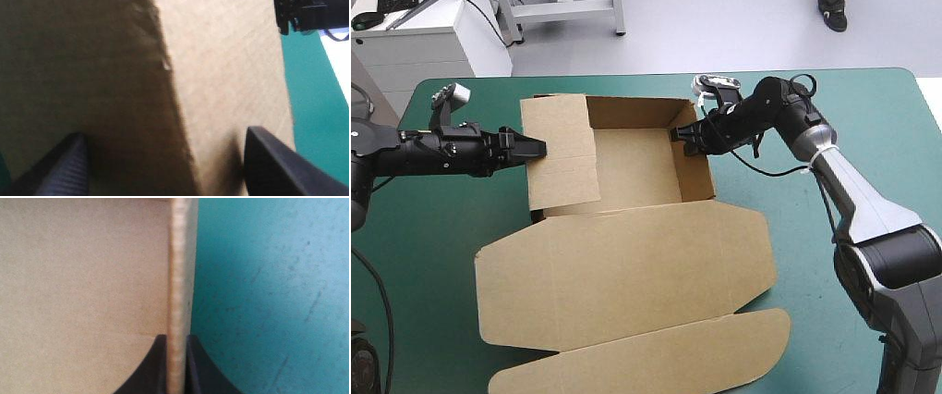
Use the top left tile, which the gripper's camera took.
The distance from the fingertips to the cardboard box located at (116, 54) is 1.7 in.
